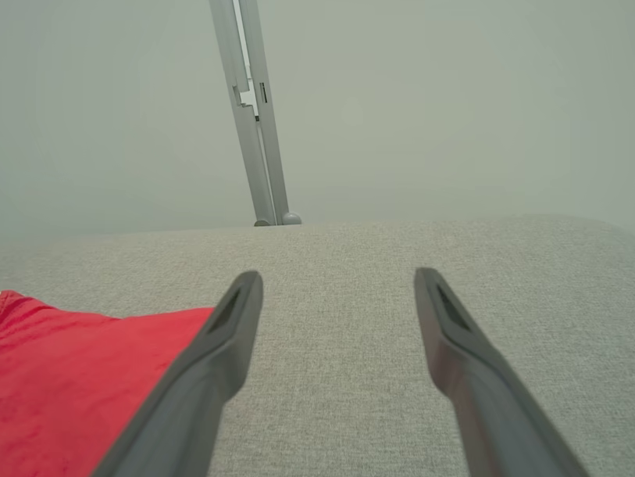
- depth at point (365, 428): 22.7 centimetres
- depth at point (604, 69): 63.3 centimetres
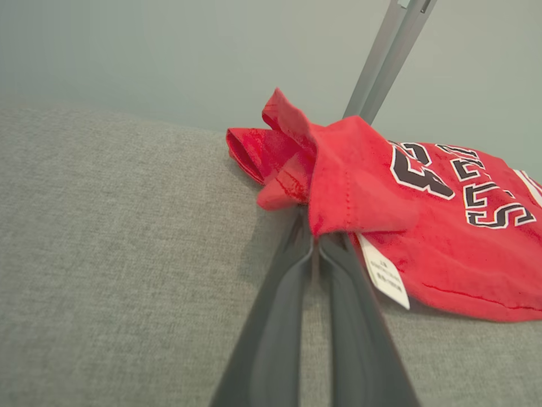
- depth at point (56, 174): 17.3 centimetres
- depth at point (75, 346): 11.6 centimetres
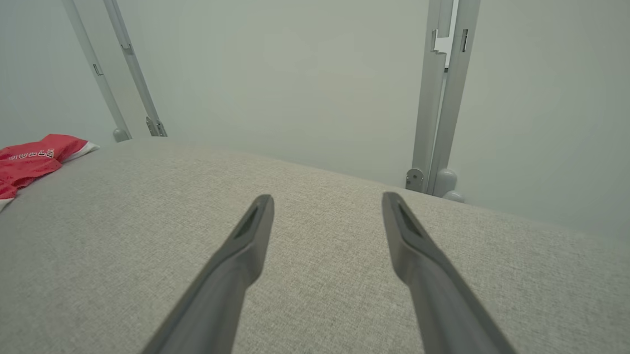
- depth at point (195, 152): 44.0 centimetres
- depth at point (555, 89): 41.2 centimetres
